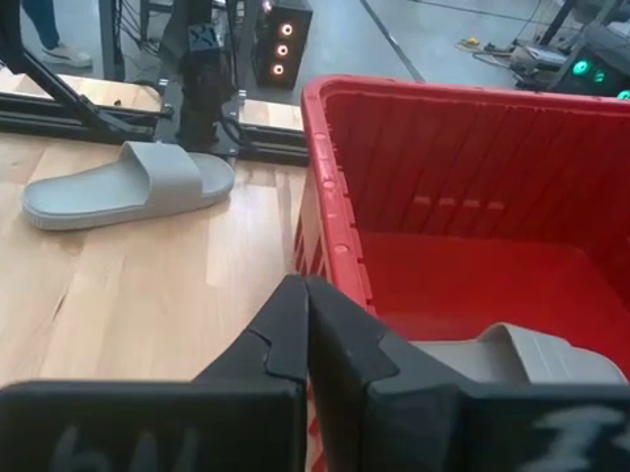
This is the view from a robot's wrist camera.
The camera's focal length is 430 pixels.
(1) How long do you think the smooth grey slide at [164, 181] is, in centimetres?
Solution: 25.9
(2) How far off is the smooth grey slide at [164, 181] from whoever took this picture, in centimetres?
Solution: 50.9
